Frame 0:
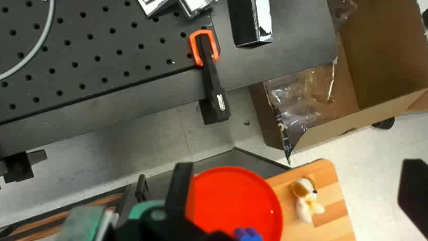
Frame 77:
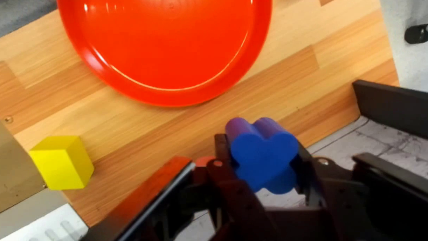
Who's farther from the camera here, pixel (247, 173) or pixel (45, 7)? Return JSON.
{"estimate": "pixel (45, 7)"}
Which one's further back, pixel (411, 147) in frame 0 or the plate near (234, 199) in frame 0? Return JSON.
{"estimate": "pixel (411, 147) in frame 0"}
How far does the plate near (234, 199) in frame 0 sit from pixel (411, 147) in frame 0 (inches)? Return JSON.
{"estimate_in": 36.2}
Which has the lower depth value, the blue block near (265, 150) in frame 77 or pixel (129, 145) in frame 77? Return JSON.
{"estimate": "blue block near (265, 150) in frame 77"}
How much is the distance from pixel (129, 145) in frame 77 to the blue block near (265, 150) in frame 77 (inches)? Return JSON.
{"estimate_in": 6.7}
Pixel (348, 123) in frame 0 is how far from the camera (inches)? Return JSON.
{"estimate_in": 35.8}
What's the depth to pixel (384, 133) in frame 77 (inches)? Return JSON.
{"estimate_in": 10.6}
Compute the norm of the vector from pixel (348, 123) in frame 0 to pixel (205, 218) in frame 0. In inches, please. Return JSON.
{"estimate_in": 19.0}
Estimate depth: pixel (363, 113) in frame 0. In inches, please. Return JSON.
{"estimate_in": 34.6}
